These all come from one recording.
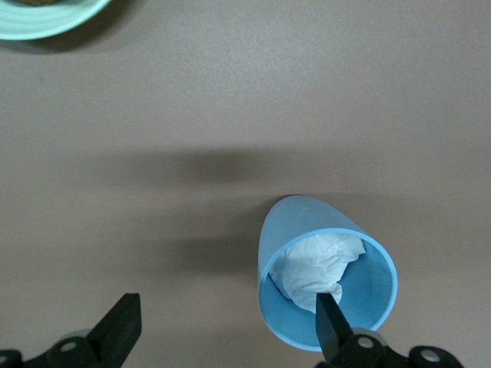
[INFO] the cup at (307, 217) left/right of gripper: Right.
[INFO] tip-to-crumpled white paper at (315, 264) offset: Right: 0.06 metres, up: 0.01 metres and forward: 0.04 metres.
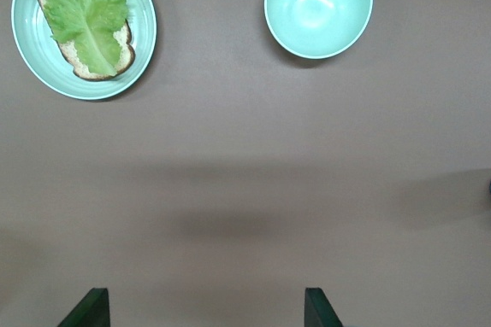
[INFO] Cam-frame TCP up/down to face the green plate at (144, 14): Up.
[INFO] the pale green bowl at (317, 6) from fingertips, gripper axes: Right: 0.13 metres, up: 0.26 metres and forward: 0.31 metres.
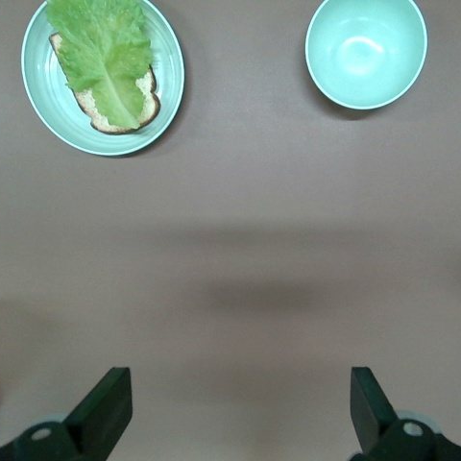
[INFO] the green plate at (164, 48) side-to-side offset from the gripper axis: Left: 0.11 metres.
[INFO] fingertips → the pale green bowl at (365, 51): 0.42 metres.
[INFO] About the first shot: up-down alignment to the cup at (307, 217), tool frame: Up: 0.04 metres.
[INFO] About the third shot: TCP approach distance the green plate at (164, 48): 0.32 metres.
